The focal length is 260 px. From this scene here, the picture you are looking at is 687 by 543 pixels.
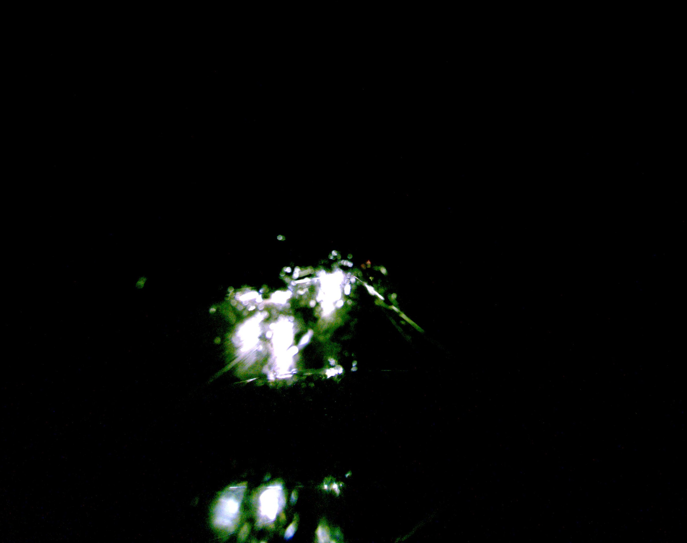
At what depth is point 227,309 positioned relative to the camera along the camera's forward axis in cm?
1121

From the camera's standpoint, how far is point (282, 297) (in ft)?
35.7

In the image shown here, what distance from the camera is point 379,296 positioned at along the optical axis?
15405mm

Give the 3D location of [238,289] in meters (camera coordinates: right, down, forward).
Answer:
(-6.01, 1.04, 14.14)

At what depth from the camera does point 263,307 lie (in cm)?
1081

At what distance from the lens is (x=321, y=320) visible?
8013 millimetres

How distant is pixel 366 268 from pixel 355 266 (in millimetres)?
2058

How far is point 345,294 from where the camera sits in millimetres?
17257

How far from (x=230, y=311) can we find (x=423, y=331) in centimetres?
803

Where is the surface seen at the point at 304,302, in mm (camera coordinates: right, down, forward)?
(-2115, 1572, 12505)

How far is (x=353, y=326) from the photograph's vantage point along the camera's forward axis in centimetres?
708

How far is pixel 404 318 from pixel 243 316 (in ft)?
18.7

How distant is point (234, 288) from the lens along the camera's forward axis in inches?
542

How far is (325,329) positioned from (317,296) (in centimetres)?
935

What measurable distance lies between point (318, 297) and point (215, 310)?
617 cm

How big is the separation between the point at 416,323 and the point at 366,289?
1422 centimetres

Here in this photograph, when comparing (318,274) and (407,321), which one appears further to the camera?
(318,274)

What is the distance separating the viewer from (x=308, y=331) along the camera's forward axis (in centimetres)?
668

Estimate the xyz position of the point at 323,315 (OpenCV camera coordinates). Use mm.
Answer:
(-866, 1567, 8870)
